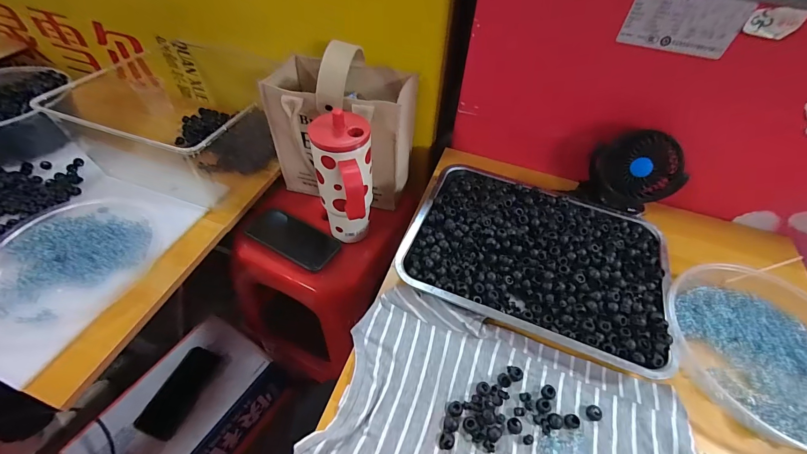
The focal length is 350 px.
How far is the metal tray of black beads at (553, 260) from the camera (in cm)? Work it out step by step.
Edge pixels: (397, 249), (675, 357)
True size ≈ 42.2 cm
Apparent size = sqrt((675 - 397)^2 + (357 - 249)^2) = 298 px
Depth = focal length * true size / apparent size = 350 * 42.2 / 298 = 49.6 cm
